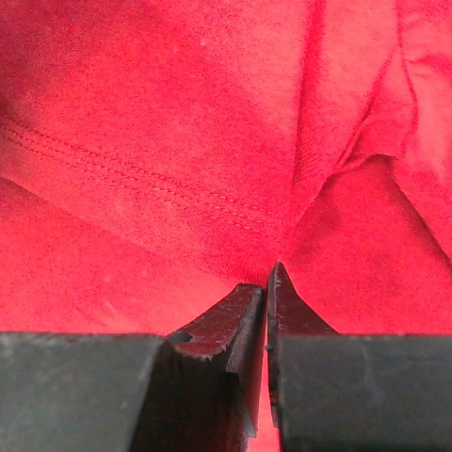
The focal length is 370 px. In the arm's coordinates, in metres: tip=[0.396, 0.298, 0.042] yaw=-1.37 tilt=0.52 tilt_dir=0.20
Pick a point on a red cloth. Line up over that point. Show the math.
Red cloth: pixel (172, 148)
Going straight down, the gripper lands at: (270, 248)
Gap right in the image: about -0.032 m
Gap up in the image: about 0.050 m
Image right, in the arm's axes = (cos(yaw), sin(yaw)) = (cos(-1.37), sin(-1.37)) = (0.199, -0.980)
Image up, in the arm's axes = (-sin(yaw), cos(yaw)) = (0.980, 0.199)
Move = gap right * image right + gap up * image up = -0.032 * (0.199, -0.980) + 0.050 * (0.980, 0.199) = (0.043, 0.041) m
New position = tip + move = (0.396, 0.298) + (0.043, 0.041) = (0.439, 0.339) m
Length of the move = sqrt(0.043^2 + 0.041^2) = 0.059 m
Lined up before the move (within 0.02 m)? 0.059 >= 0.02, so no
